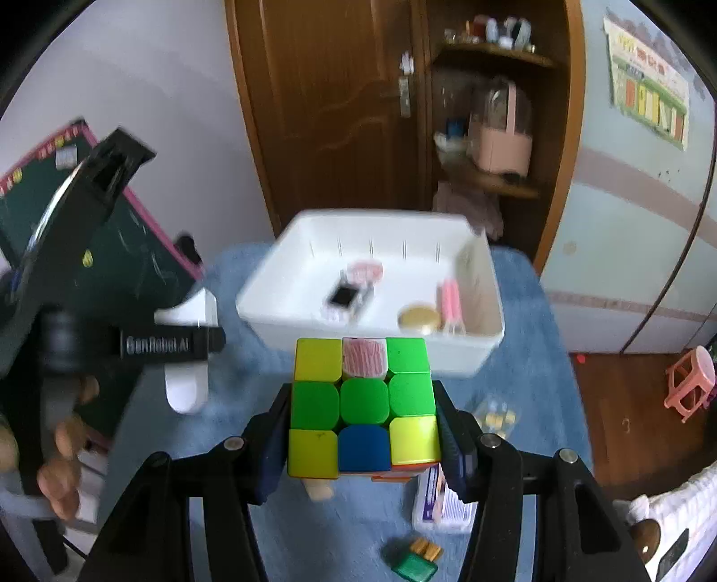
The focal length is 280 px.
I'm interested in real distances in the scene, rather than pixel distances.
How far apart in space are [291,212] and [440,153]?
3.040 ft

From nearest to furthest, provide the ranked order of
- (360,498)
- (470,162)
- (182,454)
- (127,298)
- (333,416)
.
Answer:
(333,416)
(360,498)
(182,454)
(127,298)
(470,162)

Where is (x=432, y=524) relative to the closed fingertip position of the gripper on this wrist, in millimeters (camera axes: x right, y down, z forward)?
(60, 147, 58)

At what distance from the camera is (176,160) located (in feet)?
2.443

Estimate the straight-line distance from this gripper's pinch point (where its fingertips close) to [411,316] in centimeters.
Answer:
26.0

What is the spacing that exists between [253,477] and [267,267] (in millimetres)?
351

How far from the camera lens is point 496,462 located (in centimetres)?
6.3

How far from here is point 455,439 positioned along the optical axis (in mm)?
75

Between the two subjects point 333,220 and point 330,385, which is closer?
point 330,385

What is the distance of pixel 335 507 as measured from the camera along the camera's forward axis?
0.757ft

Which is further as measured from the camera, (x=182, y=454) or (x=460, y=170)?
(x=460, y=170)

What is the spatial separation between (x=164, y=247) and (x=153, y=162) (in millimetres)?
427

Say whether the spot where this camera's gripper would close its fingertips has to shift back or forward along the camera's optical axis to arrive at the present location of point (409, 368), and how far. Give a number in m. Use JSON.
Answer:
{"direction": "back", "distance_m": 0.025}

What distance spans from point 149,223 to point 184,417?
0.520m

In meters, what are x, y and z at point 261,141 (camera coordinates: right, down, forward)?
(-0.526, -0.914, 1.171)

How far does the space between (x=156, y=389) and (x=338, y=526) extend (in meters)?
0.335

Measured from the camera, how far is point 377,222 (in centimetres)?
44.6

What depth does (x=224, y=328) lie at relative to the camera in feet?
1.350

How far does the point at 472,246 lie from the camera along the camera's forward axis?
42.6 cm

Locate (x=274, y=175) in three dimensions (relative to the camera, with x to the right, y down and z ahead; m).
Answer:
(-0.484, -0.768, 1.322)

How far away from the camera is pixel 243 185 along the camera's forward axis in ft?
3.943

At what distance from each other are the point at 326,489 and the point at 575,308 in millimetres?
1081

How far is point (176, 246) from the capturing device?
0.592 meters

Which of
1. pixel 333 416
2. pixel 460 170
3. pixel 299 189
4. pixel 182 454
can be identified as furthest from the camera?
pixel 299 189

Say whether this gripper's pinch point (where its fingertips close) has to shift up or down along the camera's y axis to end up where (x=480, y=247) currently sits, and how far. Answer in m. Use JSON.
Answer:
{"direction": "up", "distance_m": 0.141}

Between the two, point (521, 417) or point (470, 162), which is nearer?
point (521, 417)

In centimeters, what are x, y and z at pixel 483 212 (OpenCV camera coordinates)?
(48.2, -40.9, 97.1)
